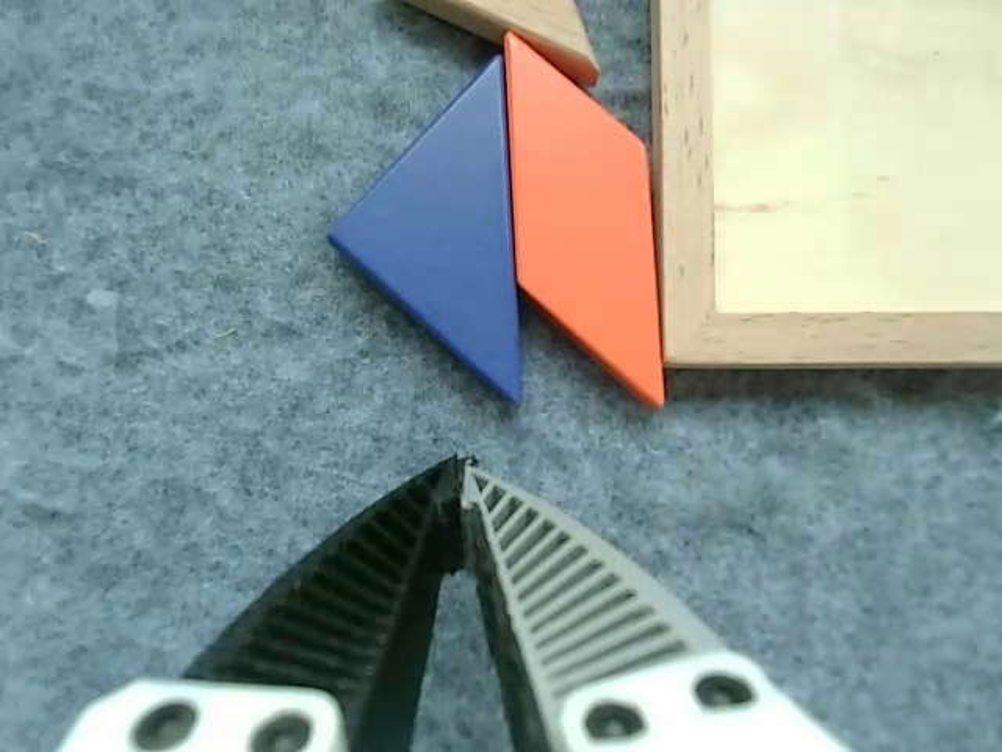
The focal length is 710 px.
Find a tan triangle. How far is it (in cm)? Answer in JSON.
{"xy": [551, 24], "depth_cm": 13.2}
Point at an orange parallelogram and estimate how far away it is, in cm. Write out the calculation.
Location: (586, 265)
Endpoints: (513, 224), (651, 214)
Span in pixels = sqrt((651 - 513)^2 + (224 - 214)^2) = 138 px
Actual span: about 2.5 cm
Distance from the camera = focal length * actual span / span in pixels = 710 * 2.5 / 138 = 12.9 cm
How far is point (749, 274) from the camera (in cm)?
13.1
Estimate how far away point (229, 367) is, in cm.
13.6
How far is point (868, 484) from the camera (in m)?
0.131
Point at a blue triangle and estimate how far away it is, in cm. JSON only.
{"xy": [429, 234], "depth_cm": 12.7}
